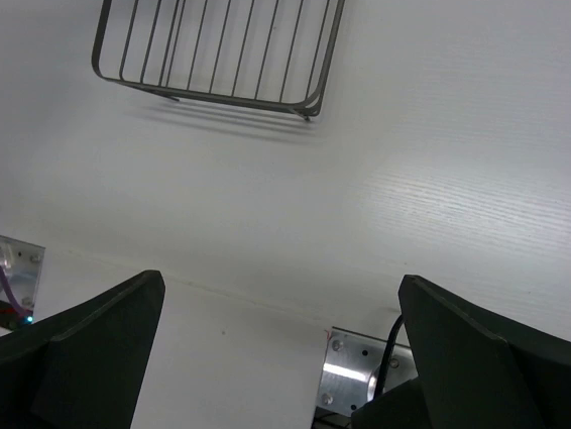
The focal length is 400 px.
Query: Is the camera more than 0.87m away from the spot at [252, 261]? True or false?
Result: False
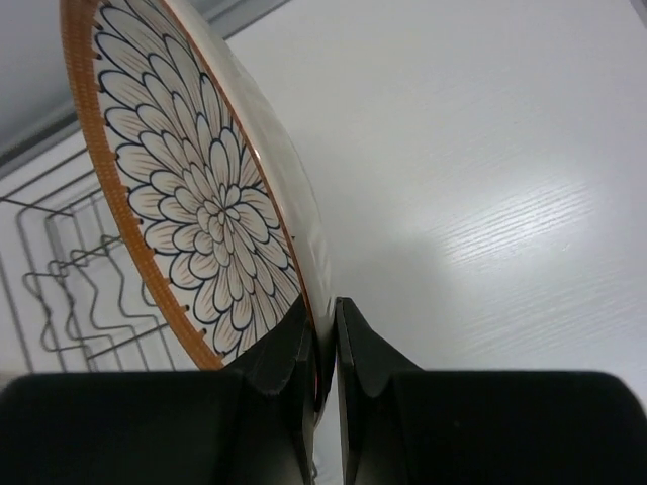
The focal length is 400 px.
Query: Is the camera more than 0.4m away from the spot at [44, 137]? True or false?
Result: True
